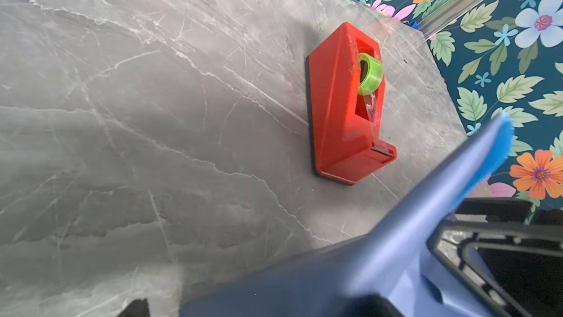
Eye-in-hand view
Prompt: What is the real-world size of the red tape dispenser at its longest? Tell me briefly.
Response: Somewhere around 0.158m.

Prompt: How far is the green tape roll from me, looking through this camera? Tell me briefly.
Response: 0.287m, roughly.

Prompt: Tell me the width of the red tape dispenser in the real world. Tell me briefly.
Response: Probably around 0.078m.

